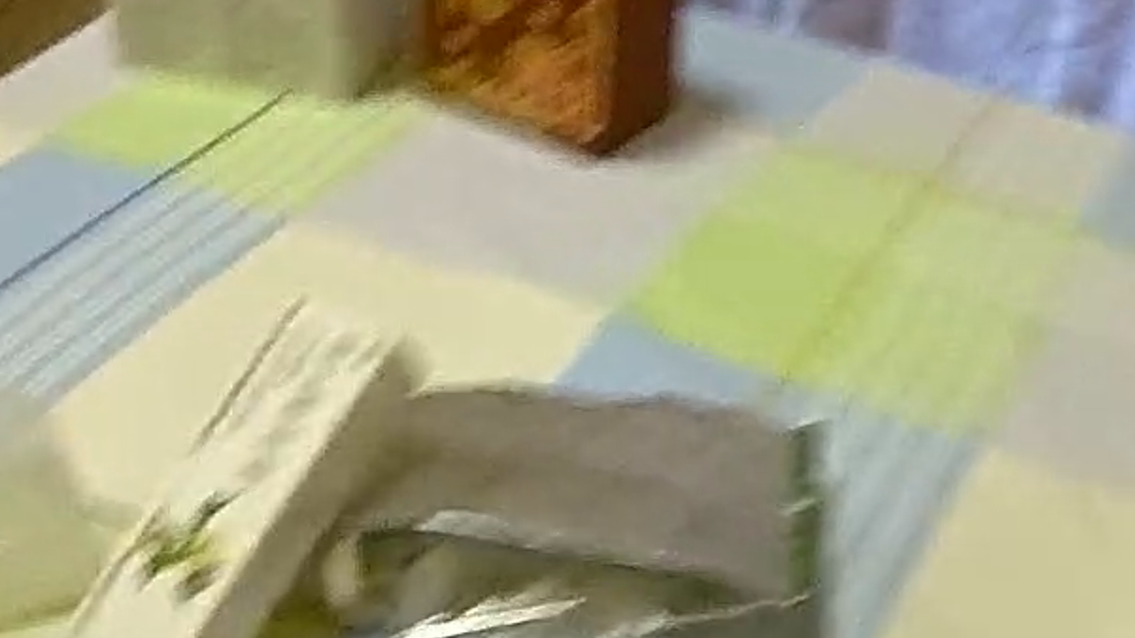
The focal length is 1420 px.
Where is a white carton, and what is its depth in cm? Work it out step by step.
Location: (242, 512)
Edges: (172, 469), (307, 565)
Apparent size = √((307 − 172)² + (565 − 469)²) = 166 px
Real size ≈ 4.4 cm
Depth = focal length × real size ÷ apparent size = 1420 × 4.4 ÷ 166 = 37.6 cm
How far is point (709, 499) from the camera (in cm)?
39.1
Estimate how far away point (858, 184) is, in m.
0.59
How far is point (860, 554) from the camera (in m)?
0.42
